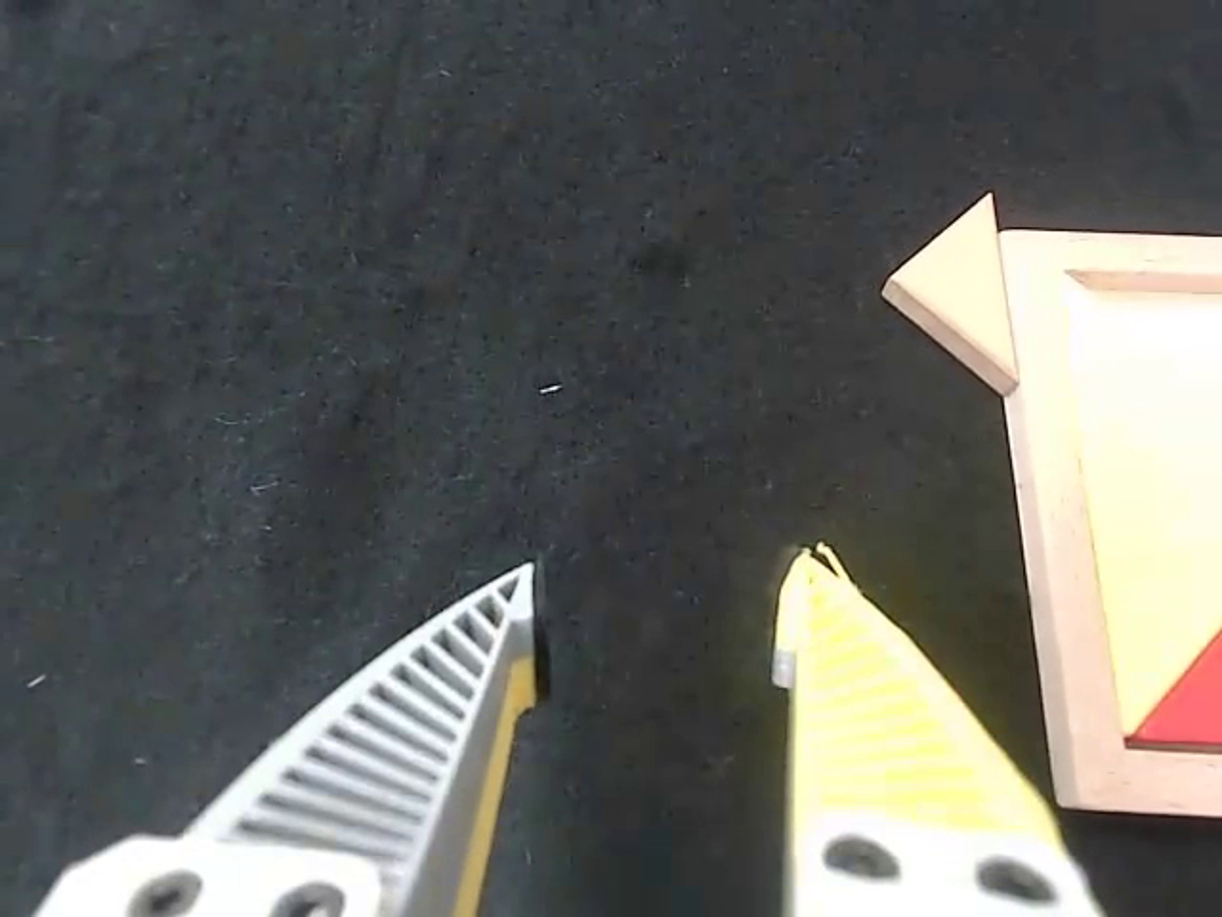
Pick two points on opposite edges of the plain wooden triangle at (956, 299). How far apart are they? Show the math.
Physical span: about 2.3 cm
Edges: (896, 308), (1006, 293)
Span in pixels = sqrt((1006 - 896)^2 + (308 - 293)^2) = 111 px
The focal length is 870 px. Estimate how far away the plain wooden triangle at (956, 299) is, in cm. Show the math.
Distance = focal length * physical span / span in pixels = 870 * 2.3 / 111 = 18.0 cm
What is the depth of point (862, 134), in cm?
21.1
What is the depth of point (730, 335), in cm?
19.2
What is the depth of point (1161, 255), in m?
0.192
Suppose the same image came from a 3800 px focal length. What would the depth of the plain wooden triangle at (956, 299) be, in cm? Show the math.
Distance = focal length * physical span / span in pixels = 3800 * 2.3 / 111 = 78.7 cm
